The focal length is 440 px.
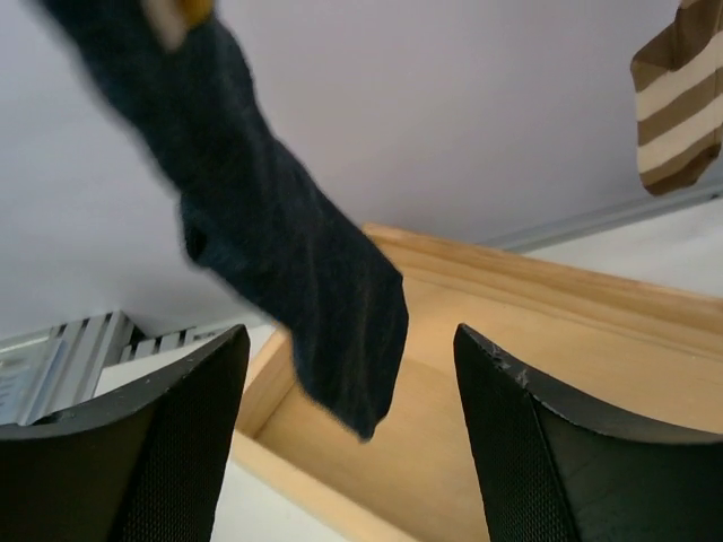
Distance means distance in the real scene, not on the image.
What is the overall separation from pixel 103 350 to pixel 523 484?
0.496m

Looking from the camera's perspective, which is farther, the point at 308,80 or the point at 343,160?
the point at 343,160

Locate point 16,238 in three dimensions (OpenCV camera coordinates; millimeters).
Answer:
(-340, -35, 431)

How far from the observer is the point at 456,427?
1.041 feet

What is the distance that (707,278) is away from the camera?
0.355 meters

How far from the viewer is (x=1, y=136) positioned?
0.361 meters

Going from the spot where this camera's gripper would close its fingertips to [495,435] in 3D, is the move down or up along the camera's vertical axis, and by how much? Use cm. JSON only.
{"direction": "down", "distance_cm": 2.0}

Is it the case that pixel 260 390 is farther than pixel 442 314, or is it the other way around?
pixel 442 314

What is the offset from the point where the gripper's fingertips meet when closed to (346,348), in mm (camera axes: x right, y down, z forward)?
(-1, 5, 0)

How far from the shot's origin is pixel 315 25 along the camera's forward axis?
33.3 centimetres

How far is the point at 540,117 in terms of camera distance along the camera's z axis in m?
0.406

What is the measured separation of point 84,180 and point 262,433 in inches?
10.89

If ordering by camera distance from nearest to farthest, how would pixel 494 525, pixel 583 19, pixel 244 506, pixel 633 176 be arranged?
pixel 494 525, pixel 244 506, pixel 583 19, pixel 633 176

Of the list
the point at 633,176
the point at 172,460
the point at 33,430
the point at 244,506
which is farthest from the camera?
the point at 633,176

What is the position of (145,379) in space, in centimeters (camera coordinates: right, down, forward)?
(-4.8, 2.3, 9.7)

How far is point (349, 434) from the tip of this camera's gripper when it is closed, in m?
0.211

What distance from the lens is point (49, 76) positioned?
1.098 ft

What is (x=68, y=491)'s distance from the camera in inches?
2.24

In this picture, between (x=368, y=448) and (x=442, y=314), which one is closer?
(x=368, y=448)

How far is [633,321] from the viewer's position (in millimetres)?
318

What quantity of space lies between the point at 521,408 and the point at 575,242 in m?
0.371

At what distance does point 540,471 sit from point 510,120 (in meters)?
0.381

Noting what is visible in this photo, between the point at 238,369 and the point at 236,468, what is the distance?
0.807 feet

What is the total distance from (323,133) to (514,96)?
0.172 m

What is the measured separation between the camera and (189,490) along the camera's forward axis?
0.319 ft

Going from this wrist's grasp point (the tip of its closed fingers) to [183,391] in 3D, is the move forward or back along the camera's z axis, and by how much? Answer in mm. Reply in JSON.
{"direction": "back", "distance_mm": 55}

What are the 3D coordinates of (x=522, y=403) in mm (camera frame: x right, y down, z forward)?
(33, 27, 92)
